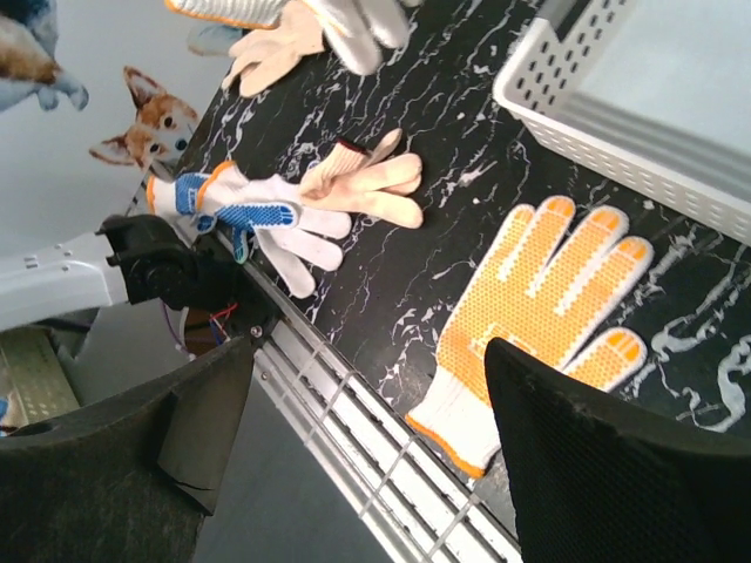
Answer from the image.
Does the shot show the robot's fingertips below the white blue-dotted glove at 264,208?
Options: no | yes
yes
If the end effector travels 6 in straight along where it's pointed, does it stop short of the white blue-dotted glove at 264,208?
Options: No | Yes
Yes
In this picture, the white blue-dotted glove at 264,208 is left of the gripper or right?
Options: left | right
left
